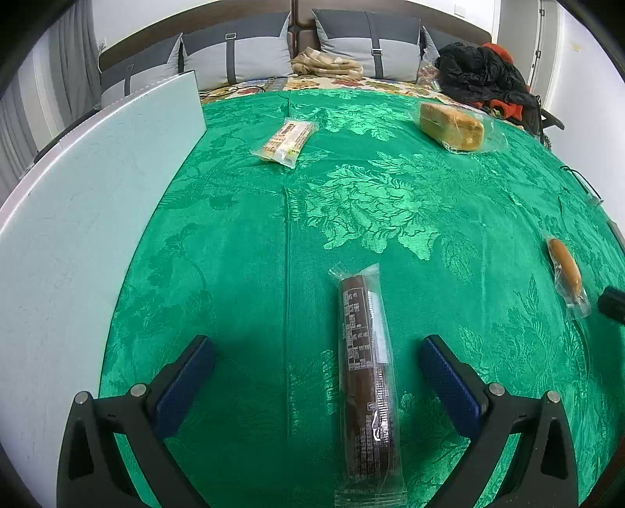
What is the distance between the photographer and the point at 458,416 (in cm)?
6.3

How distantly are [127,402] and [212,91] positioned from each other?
1191 mm

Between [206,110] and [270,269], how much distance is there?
423 millimetres

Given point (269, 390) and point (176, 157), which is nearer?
point (269, 390)

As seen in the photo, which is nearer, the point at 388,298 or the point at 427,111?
the point at 388,298

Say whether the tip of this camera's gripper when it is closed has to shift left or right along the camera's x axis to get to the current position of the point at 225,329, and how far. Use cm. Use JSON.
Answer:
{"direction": "left", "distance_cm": 4.7}

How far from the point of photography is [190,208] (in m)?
0.178

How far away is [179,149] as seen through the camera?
0.216 metres

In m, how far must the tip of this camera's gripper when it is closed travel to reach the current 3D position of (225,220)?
0.102

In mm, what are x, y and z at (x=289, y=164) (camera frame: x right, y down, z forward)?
(-23, -91, 197)

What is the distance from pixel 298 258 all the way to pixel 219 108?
40.1cm

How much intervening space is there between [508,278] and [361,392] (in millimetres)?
136

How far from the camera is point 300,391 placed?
0.099 metres

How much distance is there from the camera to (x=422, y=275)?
0.136m

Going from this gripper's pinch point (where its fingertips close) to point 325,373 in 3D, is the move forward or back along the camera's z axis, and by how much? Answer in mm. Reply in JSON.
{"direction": "back", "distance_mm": 26}

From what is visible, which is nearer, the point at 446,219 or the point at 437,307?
the point at 437,307

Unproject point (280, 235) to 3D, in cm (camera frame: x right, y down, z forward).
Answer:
(-2.3, -2.2, 15.5)

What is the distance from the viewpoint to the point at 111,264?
122mm

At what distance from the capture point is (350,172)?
199 millimetres

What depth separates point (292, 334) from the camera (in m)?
0.116

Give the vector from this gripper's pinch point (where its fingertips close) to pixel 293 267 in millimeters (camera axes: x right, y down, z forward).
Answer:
(-13, -35, 10)

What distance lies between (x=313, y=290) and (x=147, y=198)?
6.51 inches

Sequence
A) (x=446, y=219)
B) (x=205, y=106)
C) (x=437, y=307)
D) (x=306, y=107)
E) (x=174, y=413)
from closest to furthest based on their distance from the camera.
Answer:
(x=174, y=413) → (x=437, y=307) → (x=446, y=219) → (x=306, y=107) → (x=205, y=106)

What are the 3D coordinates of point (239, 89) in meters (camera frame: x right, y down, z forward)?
(-0.306, -0.721, 0.739)

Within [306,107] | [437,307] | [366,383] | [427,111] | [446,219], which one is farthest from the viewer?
[306,107]

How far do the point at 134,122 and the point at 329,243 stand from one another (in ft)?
0.614

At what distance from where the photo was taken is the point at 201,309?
124mm
